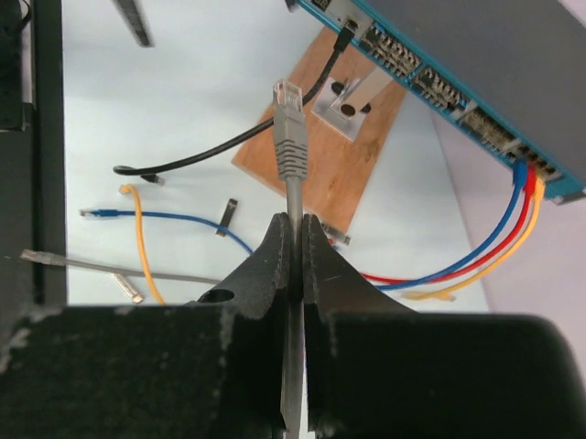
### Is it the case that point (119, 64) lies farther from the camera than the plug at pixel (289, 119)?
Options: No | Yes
Yes

